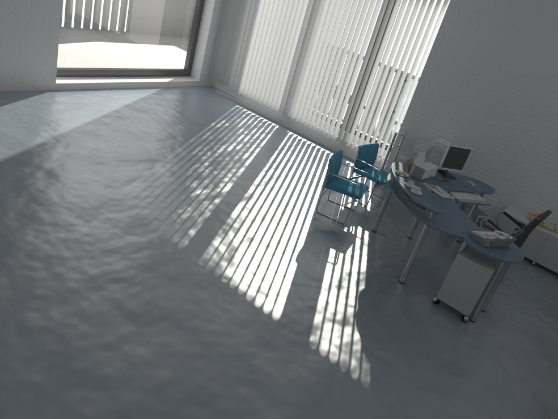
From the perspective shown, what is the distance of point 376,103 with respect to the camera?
809 cm

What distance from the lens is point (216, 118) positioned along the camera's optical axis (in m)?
8.42

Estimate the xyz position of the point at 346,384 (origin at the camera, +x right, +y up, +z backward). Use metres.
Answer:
(0.51, -1.30, -3.75)

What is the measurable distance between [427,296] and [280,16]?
5.71 m

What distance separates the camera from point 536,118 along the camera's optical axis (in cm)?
661

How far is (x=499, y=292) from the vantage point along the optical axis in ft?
18.7

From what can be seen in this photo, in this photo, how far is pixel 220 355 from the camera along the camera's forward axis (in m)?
3.66

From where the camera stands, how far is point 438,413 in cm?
375

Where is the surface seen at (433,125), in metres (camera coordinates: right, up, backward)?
(2.28, 1.24, -7.45)

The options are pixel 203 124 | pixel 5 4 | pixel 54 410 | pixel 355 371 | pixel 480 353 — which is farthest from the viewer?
pixel 203 124

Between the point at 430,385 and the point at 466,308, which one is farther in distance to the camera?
the point at 466,308

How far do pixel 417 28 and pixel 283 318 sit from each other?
563 cm

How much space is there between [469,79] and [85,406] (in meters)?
6.28

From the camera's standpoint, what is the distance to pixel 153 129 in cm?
724

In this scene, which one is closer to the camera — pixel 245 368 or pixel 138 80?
pixel 245 368

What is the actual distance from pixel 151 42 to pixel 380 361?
715 centimetres

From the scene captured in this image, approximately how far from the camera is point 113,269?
4.21 meters

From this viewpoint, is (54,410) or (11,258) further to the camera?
(11,258)

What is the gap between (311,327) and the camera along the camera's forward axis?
424 cm

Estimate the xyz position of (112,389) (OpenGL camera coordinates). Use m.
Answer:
(-1.05, -1.13, -3.16)

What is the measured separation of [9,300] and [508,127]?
20.5 feet

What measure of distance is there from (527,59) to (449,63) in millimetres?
997

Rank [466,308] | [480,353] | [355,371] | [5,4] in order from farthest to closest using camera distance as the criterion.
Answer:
[5,4], [466,308], [480,353], [355,371]
